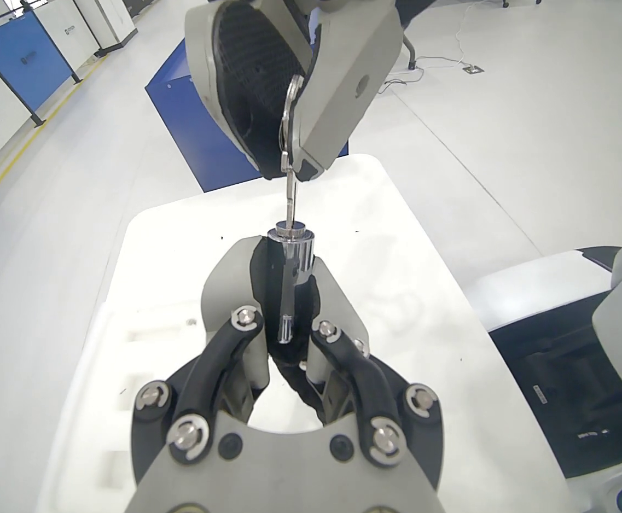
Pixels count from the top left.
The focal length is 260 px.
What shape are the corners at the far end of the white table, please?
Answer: Rounded
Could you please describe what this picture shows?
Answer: Two robot grippers meet above a white table in a bright indoor space, one holding a shiny metal lock cylinder and the other holding a key that is in or at it.
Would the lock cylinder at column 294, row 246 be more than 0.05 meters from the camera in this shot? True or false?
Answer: True
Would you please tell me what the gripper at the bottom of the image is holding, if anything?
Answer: A shiny metal lock cylinder
